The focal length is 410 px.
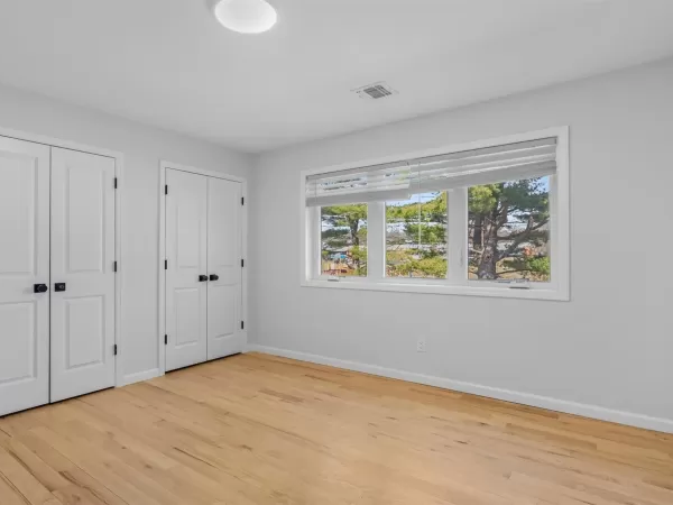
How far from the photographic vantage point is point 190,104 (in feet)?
10.9

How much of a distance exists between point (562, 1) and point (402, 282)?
2499 millimetres

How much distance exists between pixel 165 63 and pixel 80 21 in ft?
1.82

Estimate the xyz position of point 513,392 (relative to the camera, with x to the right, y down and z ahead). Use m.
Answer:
(1.37, 1.09, 3.31)

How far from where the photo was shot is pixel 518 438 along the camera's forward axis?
2677mm

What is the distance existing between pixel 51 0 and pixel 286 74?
1378mm

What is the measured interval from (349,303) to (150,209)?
2.14m

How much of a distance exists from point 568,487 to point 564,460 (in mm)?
300

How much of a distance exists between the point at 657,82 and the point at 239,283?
160 inches

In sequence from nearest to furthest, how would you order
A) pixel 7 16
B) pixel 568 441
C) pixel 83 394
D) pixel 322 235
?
pixel 7 16, pixel 568 441, pixel 83 394, pixel 322 235

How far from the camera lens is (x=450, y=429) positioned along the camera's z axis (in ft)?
9.18

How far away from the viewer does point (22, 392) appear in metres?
2.94

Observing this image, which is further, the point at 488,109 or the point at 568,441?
the point at 488,109

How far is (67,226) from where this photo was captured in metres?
3.20

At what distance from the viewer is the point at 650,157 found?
9.33ft

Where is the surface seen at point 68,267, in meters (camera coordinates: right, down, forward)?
(-2.17, 0.12, 3.22)

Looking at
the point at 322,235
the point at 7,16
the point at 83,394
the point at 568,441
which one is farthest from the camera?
the point at 322,235

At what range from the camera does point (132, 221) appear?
3684mm

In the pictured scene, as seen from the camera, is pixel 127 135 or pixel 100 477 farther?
pixel 127 135

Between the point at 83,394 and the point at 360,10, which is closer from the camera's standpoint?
the point at 360,10

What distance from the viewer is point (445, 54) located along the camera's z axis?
8.66 feet

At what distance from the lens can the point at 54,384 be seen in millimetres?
3114

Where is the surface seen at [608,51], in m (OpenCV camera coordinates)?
(1.67, -1.24, 2.66)
